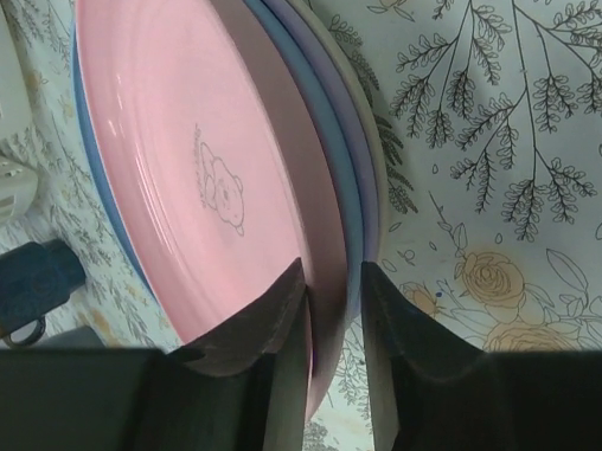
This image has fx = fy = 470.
What lateral direction should the gripper take to retreat from the dish rack at (4,185)? Format: JSON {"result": "right"}
Quick one: left or right to back the gripper off from the pink plate at (212,155)? Format: JSON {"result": "right"}
To get to the pink plate at (212,155), which way along the depth axis does the dish rack at (4,185) move, closer to the camera or farther from it? Format: JSON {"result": "closer"}
